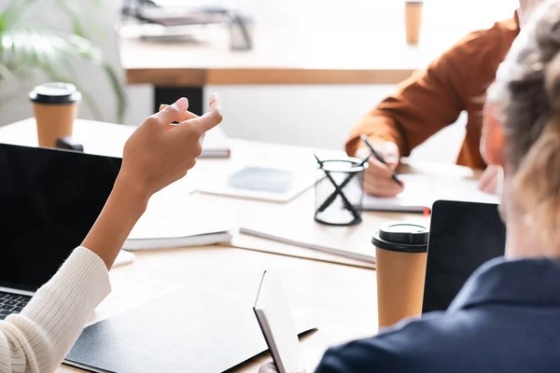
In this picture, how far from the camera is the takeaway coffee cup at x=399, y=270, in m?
About 1.79 m
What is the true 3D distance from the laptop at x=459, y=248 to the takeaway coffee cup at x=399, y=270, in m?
About 0.10 m
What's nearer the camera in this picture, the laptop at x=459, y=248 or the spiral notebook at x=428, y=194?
The laptop
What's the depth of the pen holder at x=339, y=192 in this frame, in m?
About 2.18 m
